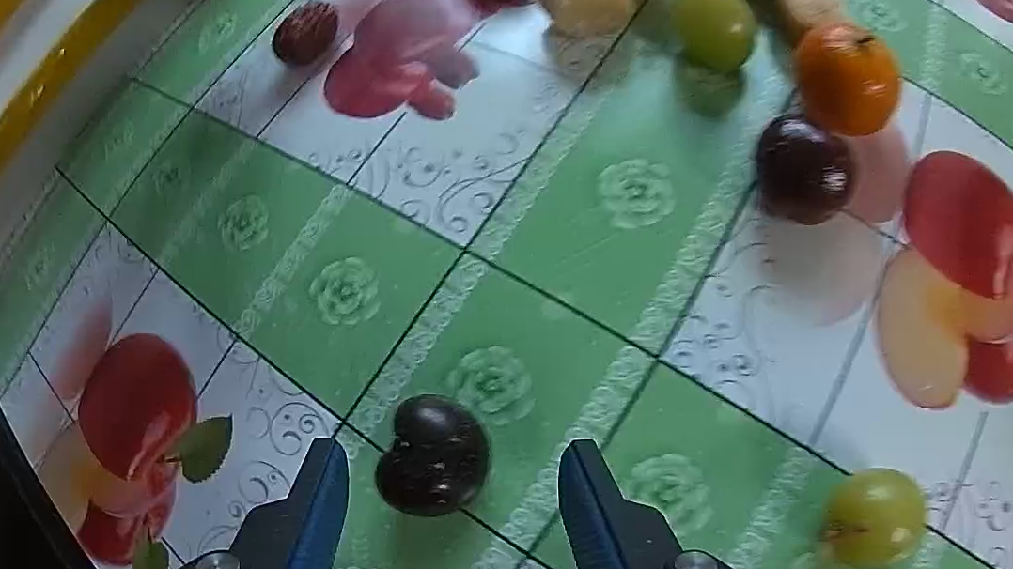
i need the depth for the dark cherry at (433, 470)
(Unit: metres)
0.126 m
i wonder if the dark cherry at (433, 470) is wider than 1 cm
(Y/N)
Y
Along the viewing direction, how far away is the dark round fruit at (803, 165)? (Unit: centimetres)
12.6 cm
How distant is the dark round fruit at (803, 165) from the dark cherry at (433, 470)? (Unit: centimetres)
12.1 cm
